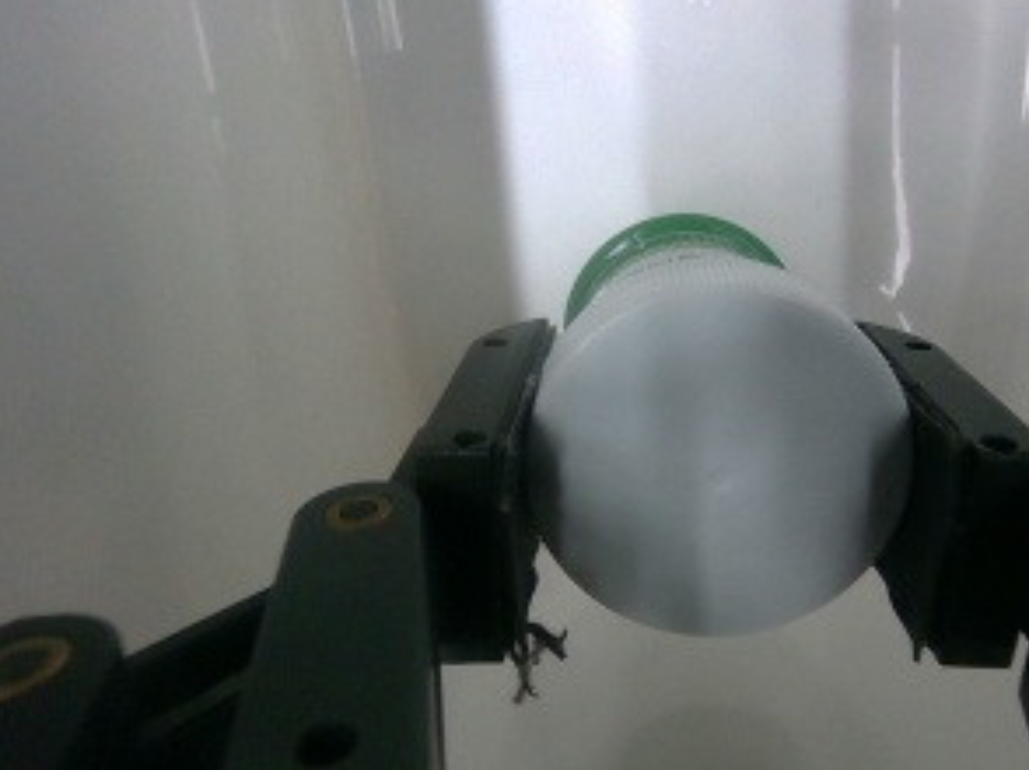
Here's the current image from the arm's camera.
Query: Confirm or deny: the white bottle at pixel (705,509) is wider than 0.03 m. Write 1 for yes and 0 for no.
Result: 1
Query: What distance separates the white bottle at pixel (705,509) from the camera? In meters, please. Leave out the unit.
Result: 0.08
